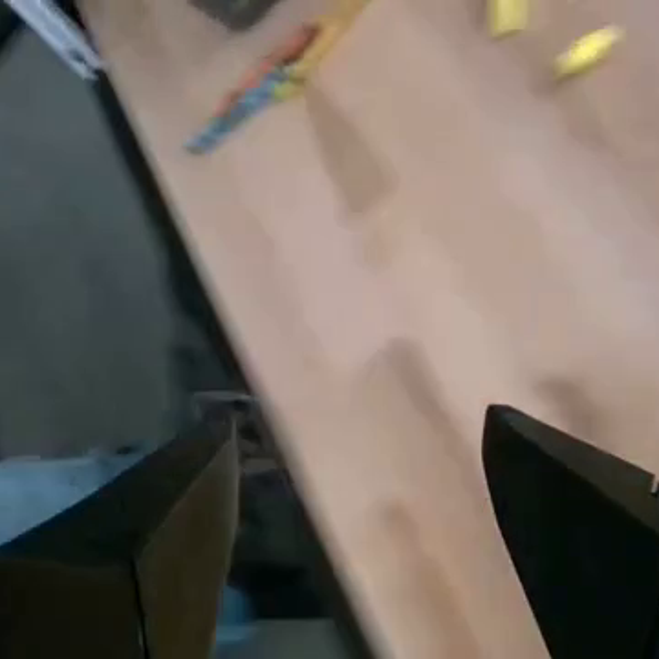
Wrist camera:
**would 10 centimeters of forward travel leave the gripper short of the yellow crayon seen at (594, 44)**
Yes.

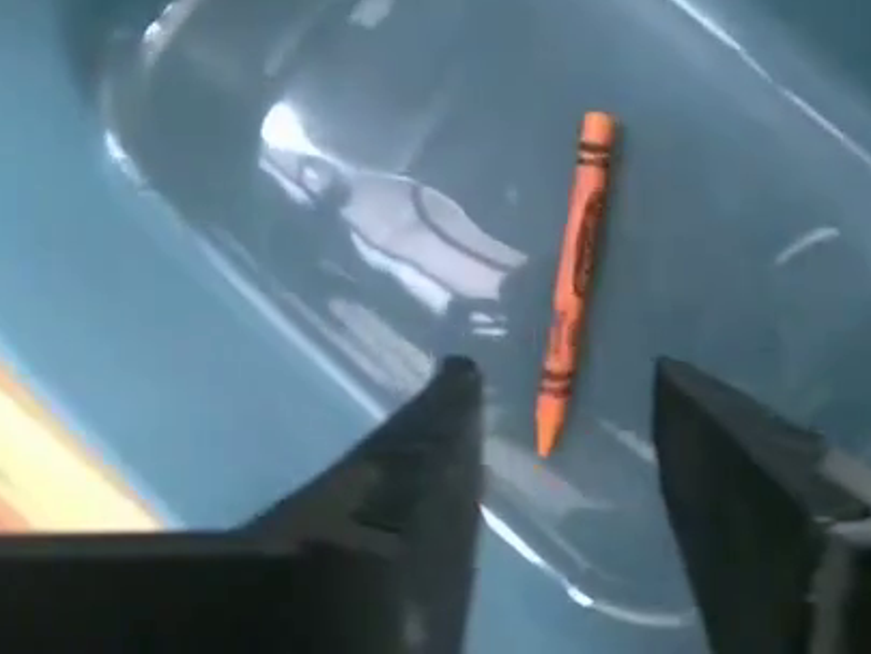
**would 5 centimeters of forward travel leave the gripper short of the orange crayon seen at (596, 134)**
Yes.

